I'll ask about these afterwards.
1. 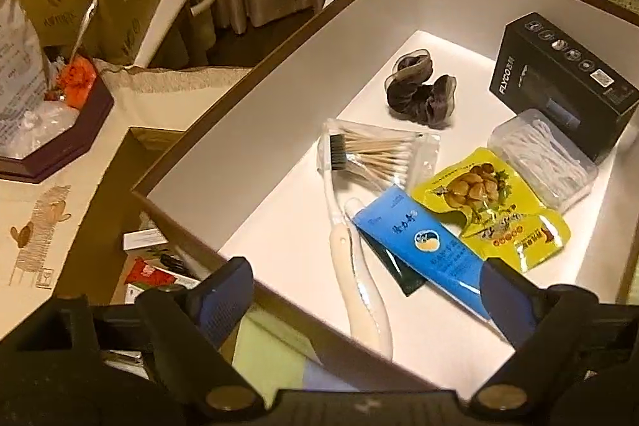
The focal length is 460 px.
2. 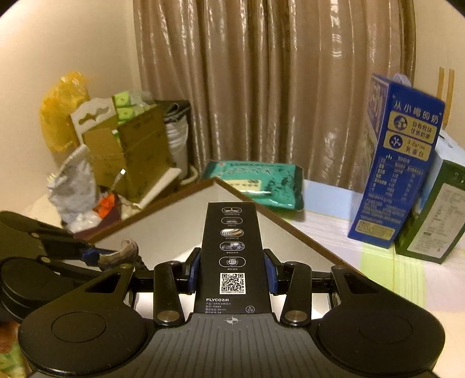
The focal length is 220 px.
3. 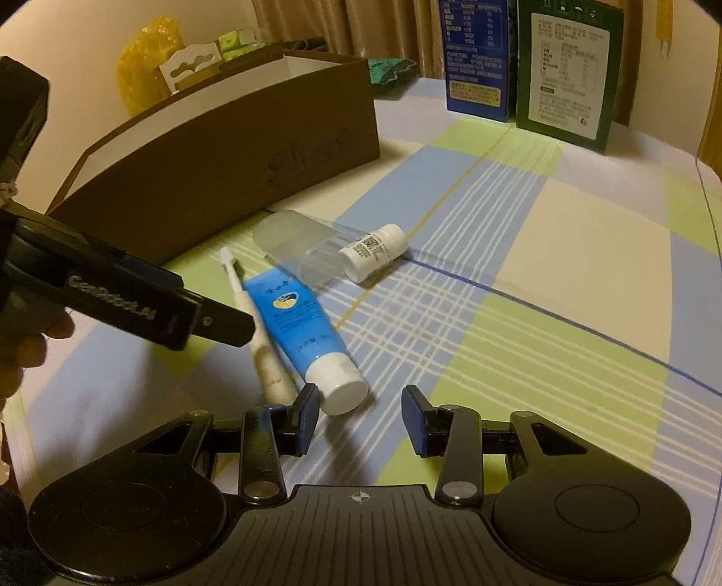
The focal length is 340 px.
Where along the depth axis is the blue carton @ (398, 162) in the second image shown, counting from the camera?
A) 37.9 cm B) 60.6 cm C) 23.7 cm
C
